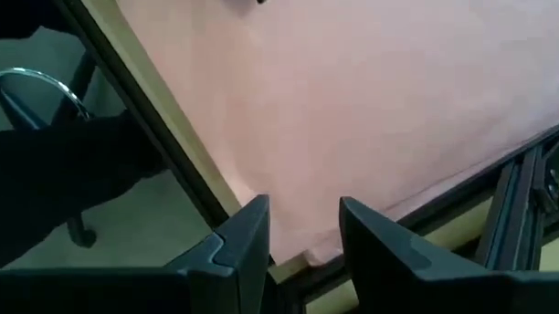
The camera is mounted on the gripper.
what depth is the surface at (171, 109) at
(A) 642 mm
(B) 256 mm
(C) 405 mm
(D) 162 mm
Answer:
B
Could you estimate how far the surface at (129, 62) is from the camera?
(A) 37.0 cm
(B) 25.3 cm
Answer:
B
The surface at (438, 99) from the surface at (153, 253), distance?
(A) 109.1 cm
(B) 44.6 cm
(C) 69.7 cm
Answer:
A
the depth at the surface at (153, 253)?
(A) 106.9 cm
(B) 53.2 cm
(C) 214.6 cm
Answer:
A
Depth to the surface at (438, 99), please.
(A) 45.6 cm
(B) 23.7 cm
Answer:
B
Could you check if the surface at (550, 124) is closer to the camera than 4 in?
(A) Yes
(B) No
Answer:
B
